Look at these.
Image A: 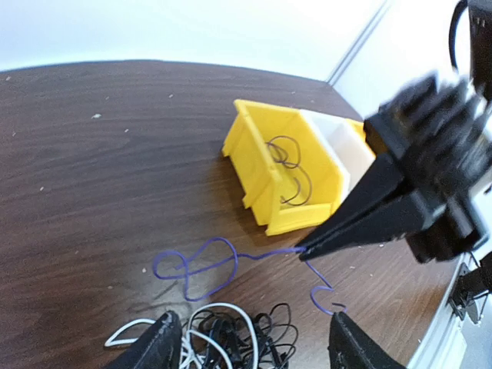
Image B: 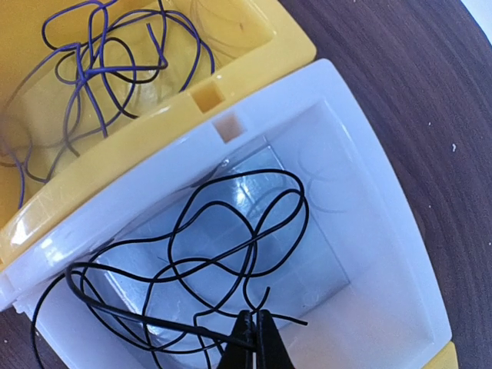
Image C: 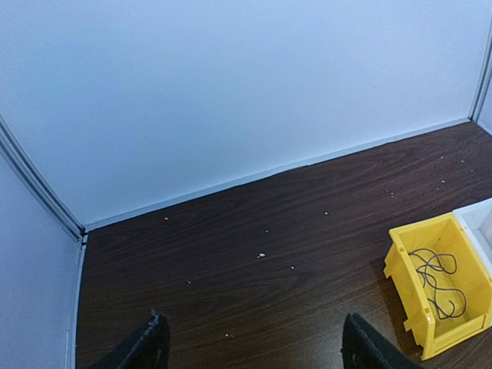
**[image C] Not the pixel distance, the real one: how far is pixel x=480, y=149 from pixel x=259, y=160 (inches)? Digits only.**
23.2

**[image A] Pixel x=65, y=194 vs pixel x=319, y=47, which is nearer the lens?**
pixel x=65, y=194

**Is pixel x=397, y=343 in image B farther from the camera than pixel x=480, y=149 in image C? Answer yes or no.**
No.

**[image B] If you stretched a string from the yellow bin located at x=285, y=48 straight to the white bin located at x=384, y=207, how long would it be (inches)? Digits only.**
2.1

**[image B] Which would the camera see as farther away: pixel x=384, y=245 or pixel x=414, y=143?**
pixel x=414, y=143

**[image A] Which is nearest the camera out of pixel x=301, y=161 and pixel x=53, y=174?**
pixel x=53, y=174

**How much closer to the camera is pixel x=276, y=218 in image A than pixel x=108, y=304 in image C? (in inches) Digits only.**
3.8

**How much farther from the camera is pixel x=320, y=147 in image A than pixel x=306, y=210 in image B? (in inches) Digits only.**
8.5

